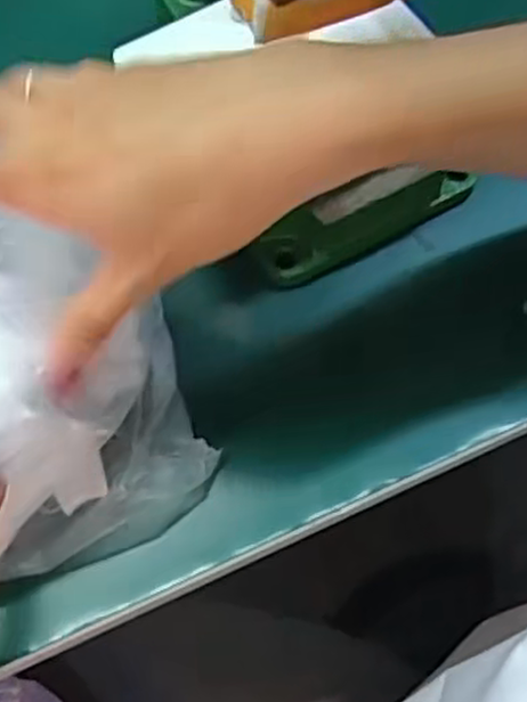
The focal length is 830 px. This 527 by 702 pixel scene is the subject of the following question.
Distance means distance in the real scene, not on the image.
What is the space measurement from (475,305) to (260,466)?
133mm

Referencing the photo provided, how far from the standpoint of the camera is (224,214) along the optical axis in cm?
27.9

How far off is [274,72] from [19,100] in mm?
95

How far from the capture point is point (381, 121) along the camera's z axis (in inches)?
10.71

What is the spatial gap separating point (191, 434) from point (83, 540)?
0.065m

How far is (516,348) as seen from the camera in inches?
15.71

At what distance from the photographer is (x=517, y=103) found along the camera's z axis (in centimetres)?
29.6

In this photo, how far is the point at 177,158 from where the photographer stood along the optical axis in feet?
0.870

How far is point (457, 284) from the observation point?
414 mm

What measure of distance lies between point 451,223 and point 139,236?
19.7cm

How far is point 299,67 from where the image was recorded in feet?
0.899

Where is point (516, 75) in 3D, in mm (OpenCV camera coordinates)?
(82, -89, 296)

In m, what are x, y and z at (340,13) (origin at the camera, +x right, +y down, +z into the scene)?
(0.029, -0.133, 0.359)

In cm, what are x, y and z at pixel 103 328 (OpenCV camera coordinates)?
(-5.9, -0.7, 30.4)

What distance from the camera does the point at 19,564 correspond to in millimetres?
330

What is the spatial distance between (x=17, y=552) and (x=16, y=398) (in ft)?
0.244

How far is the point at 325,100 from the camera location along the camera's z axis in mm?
269
